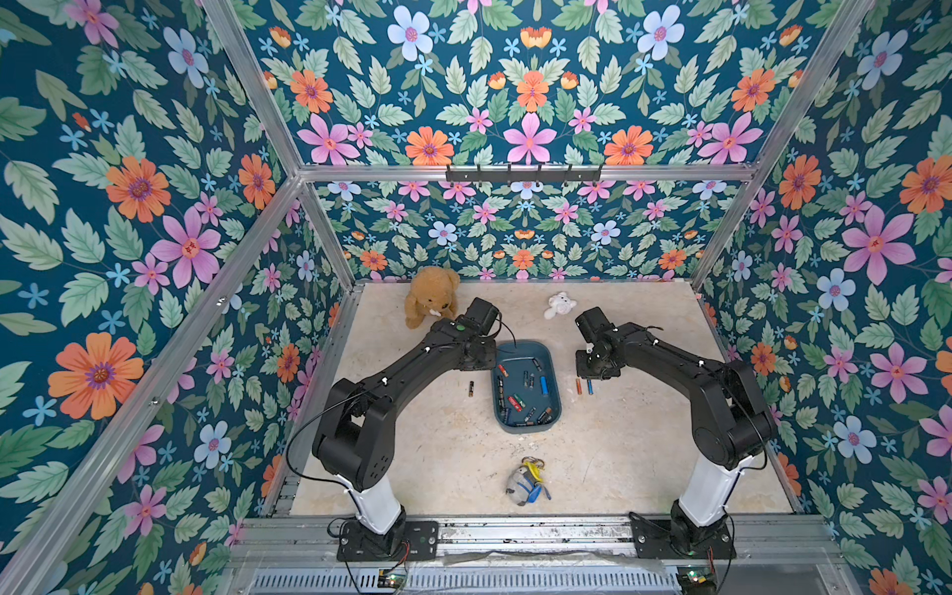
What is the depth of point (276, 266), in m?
0.904
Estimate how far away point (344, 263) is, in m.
1.199
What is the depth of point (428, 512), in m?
0.798
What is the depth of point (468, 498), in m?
0.812
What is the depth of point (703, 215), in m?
1.081
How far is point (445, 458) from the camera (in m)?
0.869
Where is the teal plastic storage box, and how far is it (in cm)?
(526, 380), 98.2 cm
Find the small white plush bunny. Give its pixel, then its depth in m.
(559, 303), 1.120 m
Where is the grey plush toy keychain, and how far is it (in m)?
(524, 486), 0.778 m
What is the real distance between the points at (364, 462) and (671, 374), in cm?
46.9
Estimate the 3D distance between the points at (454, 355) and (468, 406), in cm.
37.6
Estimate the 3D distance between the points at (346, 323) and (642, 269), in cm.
99.5
